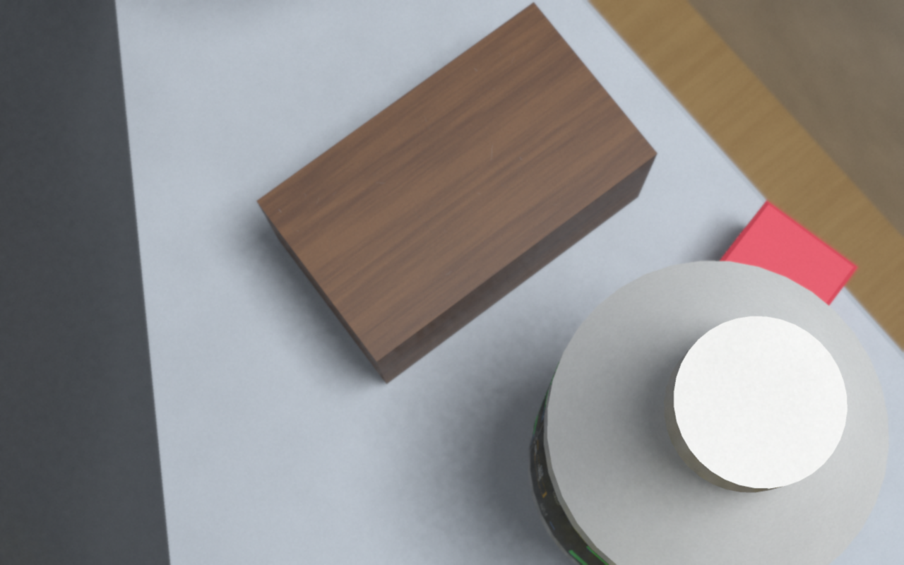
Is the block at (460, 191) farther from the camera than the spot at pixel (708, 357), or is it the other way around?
block at (460, 191)
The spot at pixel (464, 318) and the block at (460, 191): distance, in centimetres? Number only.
4.1
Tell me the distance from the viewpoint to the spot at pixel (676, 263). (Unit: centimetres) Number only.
39.7
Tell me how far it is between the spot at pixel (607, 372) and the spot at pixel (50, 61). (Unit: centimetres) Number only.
14.9
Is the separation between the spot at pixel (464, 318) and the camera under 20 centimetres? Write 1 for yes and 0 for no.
0
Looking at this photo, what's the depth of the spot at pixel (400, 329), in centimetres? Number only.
35.1
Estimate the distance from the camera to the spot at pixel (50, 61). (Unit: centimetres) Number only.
32.7
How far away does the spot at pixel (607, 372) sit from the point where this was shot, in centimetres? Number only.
27.9
